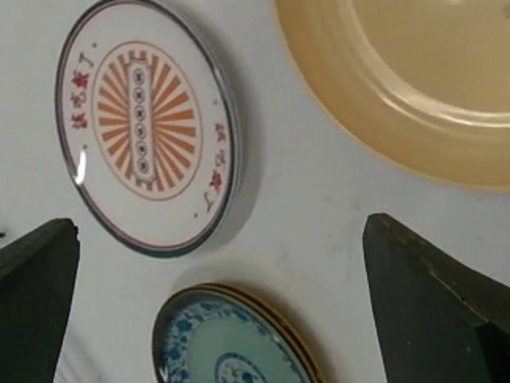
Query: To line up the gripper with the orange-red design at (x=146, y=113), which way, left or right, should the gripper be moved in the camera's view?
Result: Left
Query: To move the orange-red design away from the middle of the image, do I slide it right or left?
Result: Left
